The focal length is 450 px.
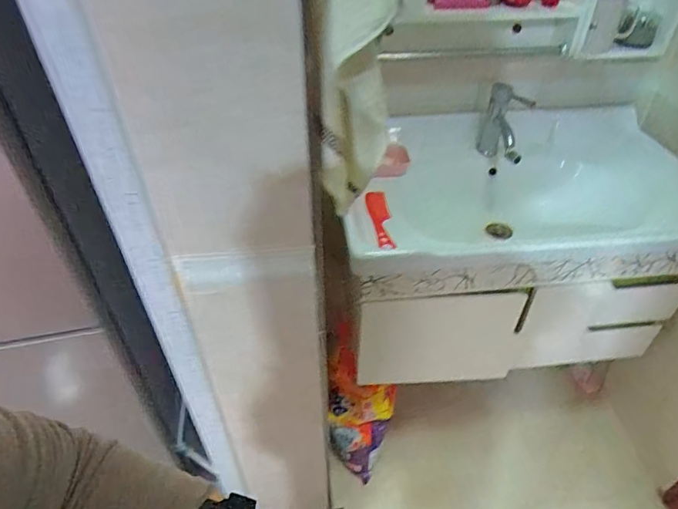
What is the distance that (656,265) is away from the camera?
981 millimetres

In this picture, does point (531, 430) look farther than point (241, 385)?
Yes

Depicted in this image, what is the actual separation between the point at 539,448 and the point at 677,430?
1.272ft

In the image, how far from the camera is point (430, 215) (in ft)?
3.874

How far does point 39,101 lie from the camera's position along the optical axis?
0.537 m

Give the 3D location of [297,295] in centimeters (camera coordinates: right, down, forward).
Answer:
(-6.4, 6.4, 71.0)

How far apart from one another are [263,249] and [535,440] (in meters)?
1.267

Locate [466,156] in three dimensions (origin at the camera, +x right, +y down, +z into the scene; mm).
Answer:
(338, -258, 1195)

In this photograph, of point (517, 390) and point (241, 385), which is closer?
point (241, 385)

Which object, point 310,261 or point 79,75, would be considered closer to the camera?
point 79,75

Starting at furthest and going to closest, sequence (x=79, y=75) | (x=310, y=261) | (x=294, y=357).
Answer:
1. (x=294, y=357)
2. (x=310, y=261)
3. (x=79, y=75)

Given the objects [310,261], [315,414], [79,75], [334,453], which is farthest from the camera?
[334,453]

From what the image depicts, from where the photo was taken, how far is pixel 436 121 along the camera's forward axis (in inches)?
44.92

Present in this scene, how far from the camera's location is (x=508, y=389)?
153.8cm

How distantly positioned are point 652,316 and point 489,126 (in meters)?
0.615

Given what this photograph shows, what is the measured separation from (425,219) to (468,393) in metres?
0.715

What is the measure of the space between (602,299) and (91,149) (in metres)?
1.049

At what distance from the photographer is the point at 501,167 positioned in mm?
1193

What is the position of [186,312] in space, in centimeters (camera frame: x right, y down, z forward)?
(-23.2, 8.9, 70.1)

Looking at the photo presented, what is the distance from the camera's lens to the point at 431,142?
46.37 inches

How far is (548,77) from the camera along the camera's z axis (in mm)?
1078

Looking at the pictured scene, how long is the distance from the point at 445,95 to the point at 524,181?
307 millimetres

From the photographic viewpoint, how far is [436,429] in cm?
153.5
